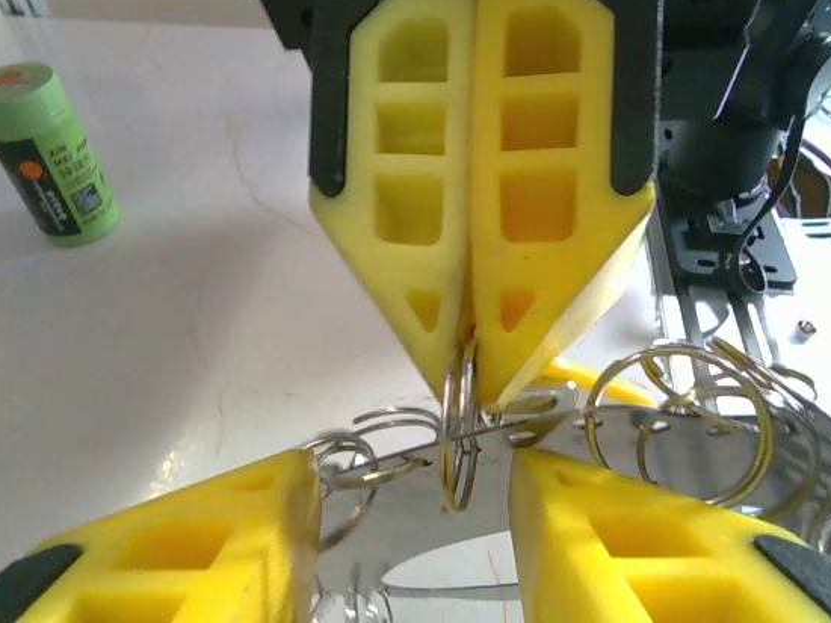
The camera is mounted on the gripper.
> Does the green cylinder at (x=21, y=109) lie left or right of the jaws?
To reach the green cylinder at (x=21, y=109), the hand has to go left.
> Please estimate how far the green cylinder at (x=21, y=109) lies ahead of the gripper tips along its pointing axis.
Measured along the approach axis, the fingertips are short of the green cylinder at (x=21, y=109) by 25.9 centimeters.
